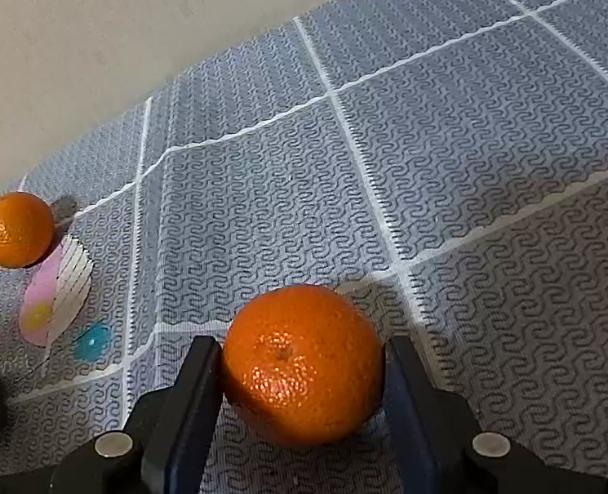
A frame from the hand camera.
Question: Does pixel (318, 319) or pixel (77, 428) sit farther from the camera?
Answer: pixel (77, 428)

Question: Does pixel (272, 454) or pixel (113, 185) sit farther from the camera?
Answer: pixel (113, 185)

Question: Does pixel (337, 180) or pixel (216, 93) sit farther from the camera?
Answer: pixel (216, 93)

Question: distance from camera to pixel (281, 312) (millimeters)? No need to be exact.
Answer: 111 mm

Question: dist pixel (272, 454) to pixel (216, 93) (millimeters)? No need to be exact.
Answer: 195 mm

